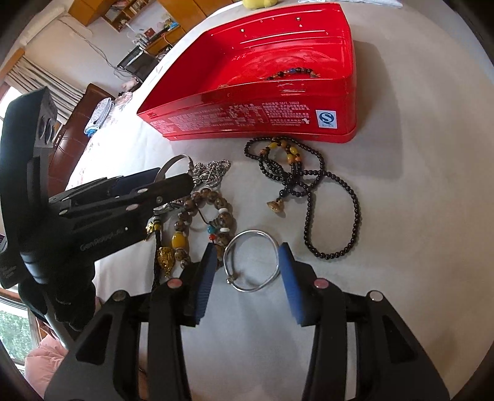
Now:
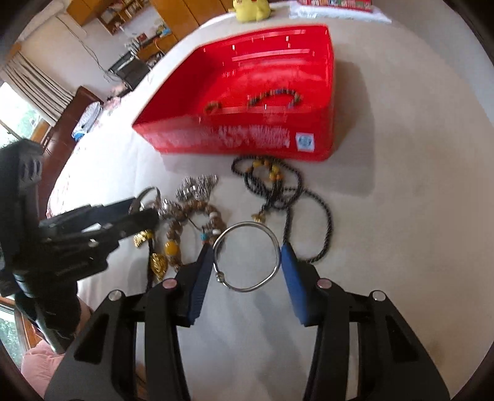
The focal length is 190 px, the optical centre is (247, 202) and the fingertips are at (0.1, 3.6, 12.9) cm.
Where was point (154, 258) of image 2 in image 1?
[161, 252]
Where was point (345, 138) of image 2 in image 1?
[368, 119]
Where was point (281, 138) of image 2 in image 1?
[299, 114]
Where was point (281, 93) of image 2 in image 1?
[296, 73]
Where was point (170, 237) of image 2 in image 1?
[178, 228]
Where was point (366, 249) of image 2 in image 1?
[395, 242]
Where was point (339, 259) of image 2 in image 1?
[367, 253]
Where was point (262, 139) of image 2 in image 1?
[278, 117]
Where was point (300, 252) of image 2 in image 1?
[324, 244]
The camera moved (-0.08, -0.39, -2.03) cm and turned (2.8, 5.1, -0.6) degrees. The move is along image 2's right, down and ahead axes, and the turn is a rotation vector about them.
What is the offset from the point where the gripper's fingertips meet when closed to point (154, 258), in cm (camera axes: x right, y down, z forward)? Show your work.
Same point in image 1: (161, 252)
Lens distortion: too large to triangulate
Depth ≈ 18.5 cm
Right of the camera ≈ -10.3 cm
Down from the camera ≈ 6.3 cm
From the fingertips = (right, down, depth) - fingertips = (-10.3, 6.3, 18.5) - (0.1, 3.6, 12.9) = (-10.4, 2.7, 5.6) cm
Would the fingertips close on that exact spot? no
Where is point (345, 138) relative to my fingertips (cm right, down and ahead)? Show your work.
Same point in image 1: (368, 119)
Lens distortion: too large to triangulate
Depth ≈ 17.0 cm
Right of the camera ≈ 10.1 cm
Down from the camera ≈ -6.6 cm
From the fingertips = (right, down, depth) - fingertips = (10.1, -6.6, 17.0) - (0.1, 3.6, 12.9) = (10.0, -10.2, 4.1) cm
Would the fingertips close on that exact spot? no
